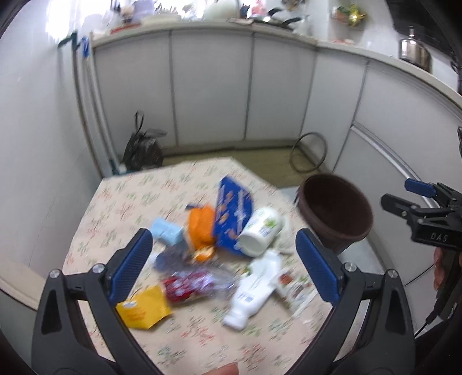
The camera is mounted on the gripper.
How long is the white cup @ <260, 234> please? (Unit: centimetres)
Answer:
10.0 centimetres.
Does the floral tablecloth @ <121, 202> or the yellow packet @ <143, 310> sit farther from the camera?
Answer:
The floral tablecloth.
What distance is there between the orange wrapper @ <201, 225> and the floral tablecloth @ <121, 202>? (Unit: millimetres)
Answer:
246 millimetres.
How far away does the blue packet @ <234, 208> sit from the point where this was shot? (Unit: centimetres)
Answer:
36.2 centimetres.
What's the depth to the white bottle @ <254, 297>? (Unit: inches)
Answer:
9.4 inches.
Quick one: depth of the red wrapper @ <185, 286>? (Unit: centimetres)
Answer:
24.1 centimetres.
